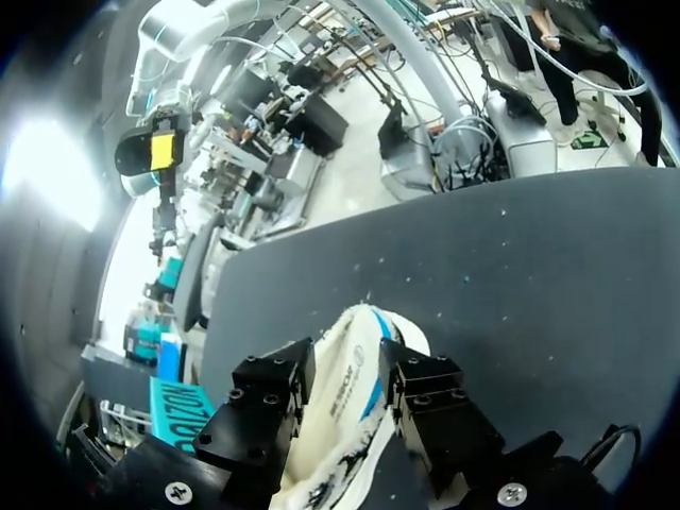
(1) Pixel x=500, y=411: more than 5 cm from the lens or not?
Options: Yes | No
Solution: Yes
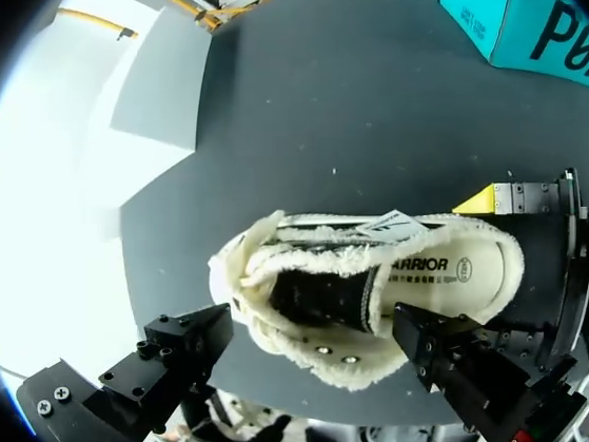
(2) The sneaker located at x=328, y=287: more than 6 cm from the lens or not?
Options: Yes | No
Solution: Yes
